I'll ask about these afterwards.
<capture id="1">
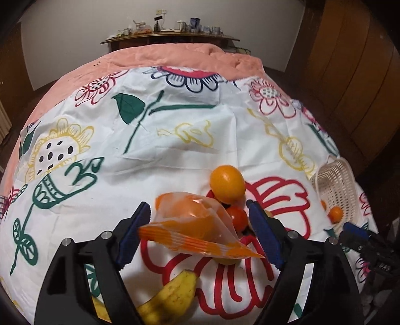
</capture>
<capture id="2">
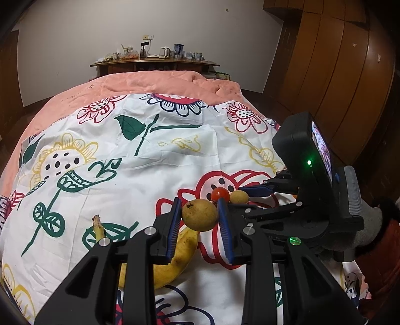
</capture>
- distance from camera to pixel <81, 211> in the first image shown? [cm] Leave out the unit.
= 11.5
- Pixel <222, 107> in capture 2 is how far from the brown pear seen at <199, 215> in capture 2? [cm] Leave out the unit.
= 55.8
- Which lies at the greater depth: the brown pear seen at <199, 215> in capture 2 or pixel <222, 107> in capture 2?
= pixel <222, 107> in capture 2
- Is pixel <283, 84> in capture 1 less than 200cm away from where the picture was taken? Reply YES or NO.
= NO
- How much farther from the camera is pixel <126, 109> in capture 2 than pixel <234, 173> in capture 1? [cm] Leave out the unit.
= 24.7
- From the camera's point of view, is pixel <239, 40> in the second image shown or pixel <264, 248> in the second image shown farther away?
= pixel <239, 40> in the second image shown
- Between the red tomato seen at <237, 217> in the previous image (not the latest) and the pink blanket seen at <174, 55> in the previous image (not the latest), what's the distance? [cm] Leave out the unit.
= 75.9
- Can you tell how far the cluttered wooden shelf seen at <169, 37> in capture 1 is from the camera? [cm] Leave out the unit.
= 161.4
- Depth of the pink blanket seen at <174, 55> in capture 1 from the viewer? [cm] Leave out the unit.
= 60.5
